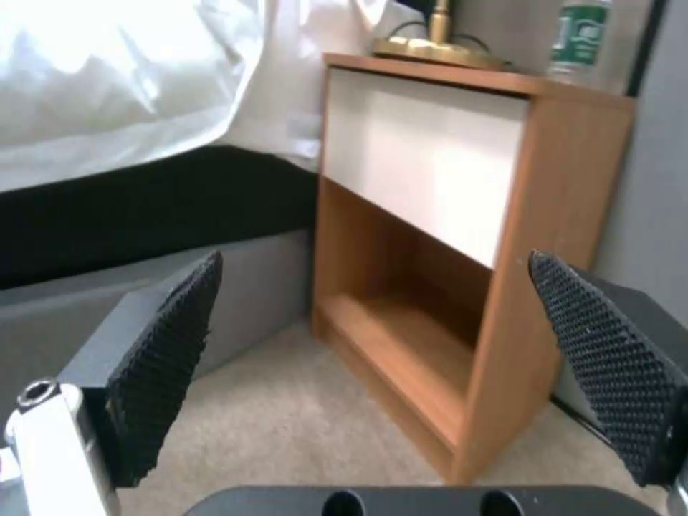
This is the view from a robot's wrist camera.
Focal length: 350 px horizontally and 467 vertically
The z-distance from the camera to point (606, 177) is 21.4 inches.
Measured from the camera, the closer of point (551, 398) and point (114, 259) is point (114, 259).
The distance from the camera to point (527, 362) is 22.2 inches.
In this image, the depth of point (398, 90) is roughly 19.9 inches.
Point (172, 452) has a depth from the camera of 21.0 inches.
